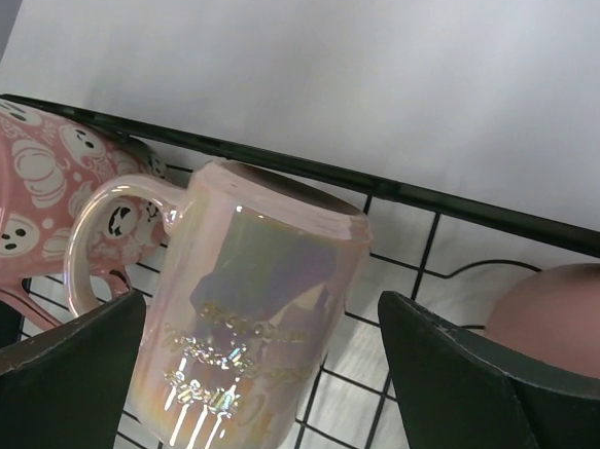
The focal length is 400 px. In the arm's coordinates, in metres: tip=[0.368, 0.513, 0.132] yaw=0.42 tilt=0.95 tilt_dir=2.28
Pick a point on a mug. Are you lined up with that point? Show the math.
Mug: pixel (267, 255)
Where the gripper would land if it went straight down: (262, 296)
Offset right in the image ≈ 0.002 m
Offset up in the image ≈ 0.016 m
Image right, in the arm's axes = (cos(yaw), sin(yaw)) = (cos(0.42), sin(0.42)) = (0.913, 0.408)
Image up, in the arm's axes = (-sin(yaw), cos(yaw)) = (-0.408, 0.913)
Move = offset right × image right + offset up × image up = 0.002 × (0.913, 0.408) + 0.016 × (-0.408, 0.913) = (-0.005, 0.015) m
New position = tip + move = (0.368, 0.513) + (-0.005, 0.015) = (0.363, 0.528) m
Distance to move = √((-0.005)² + 0.015²) = 0.016 m
Lined up (within 0.02 m)? 0.016 < 0.02, so yes
